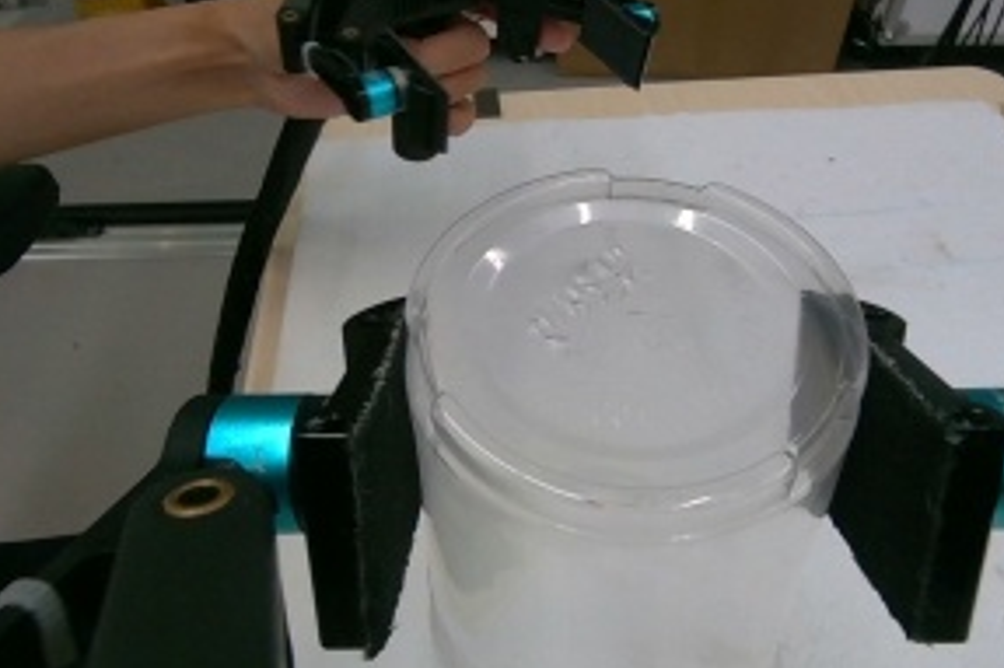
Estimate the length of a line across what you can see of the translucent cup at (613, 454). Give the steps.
Actual size ≈ 4.5 cm
Opposite edges: (421, 454), (841, 454)
Apparent size = 841 - 421 = 420 px
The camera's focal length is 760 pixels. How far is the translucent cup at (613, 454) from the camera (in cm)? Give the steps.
Depth = focal length * actual size / apparent size = 760 * 4.5 / 420 = 8.1 cm
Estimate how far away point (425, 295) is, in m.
0.09
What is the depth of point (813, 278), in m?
0.09
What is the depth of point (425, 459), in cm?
8.9
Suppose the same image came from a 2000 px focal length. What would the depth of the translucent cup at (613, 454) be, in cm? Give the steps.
Depth = focal length * actual size / apparent size = 2000 * 4.5 / 420 = 21.4 cm
